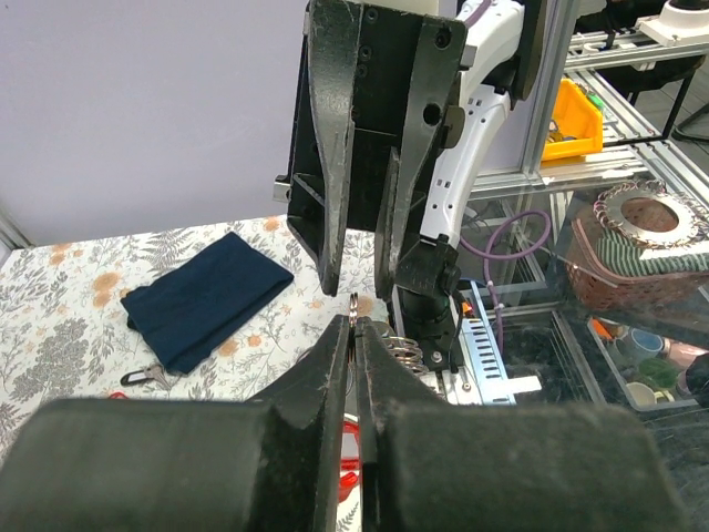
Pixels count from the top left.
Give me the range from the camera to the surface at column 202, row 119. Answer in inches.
28.4 in
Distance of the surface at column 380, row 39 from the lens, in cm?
17.9 cm
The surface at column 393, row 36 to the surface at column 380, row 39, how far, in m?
0.006 m
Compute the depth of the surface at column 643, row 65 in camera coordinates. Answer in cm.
111.3 cm
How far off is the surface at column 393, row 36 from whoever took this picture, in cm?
17.8 cm
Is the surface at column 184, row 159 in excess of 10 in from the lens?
yes
